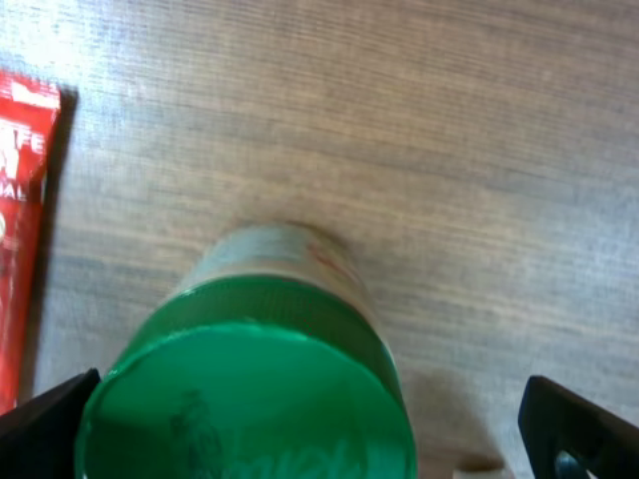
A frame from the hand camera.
Estimate the distance from the camera to pixel column 65, row 177. I need it in centimetres. No need to be exact. Digits only.
Answer: 15
Length of the straight line joining pixel column 136, row 366 and pixel column 353, row 422 (centimetres)? No need to be exact. Digits only.
Answer: 4
Is pixel column 209, row 23 further away from the camera than pixel column 353, row 422? (Y/N)
Answer: Y.
Find which of pixel column 109, row 393 and pixel column 113, row 172 lies farther from the camera.
Answer: pixel column 113, row 172
Using depth, how far is pixel column 65, row 177 from pixel column 113, row 172 (centimetres)? No need to be exact. Digits only.
Answer: 2
Roughly how far is pixel column 109, row 393 from pixel column 637, row 250 in the actual scene (centimetres)? No need to be exact. Digits only.
Answer: 18
